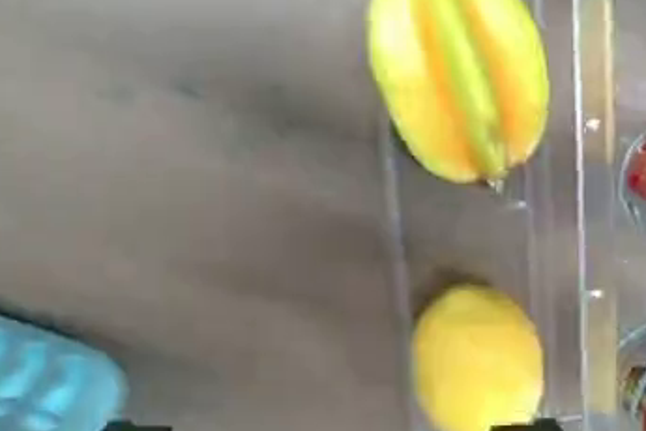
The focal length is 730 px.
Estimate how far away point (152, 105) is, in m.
0.341
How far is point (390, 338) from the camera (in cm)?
38.8
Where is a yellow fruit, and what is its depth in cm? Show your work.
Pixel: (480, 366)
Opposite edges: (416, 396), (534, 328)
Apparent span = sqrt((534 - 416)^2 + (396 - 328)^2) = 136 px
Physical span: about 6.8 cm
Distance from the camera = focal length * physical span / apparent span = 730 * 6.8 / 136 = 36.5 cm
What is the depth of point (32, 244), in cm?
35.3
